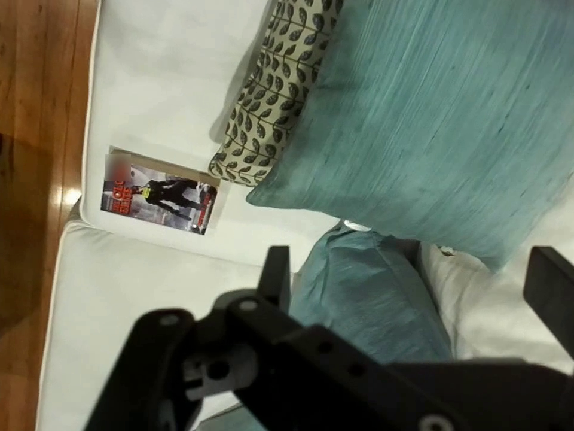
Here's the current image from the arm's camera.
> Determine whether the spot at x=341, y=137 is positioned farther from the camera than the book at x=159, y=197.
no
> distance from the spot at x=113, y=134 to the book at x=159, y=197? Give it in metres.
roughly 0.119 metres
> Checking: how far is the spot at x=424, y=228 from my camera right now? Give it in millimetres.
roughly 524 millimetres
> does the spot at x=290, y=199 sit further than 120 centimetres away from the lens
no
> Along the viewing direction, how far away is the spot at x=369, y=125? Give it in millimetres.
roughly 440 millimetres
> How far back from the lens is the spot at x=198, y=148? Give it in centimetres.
roughly 72.8 centimetres
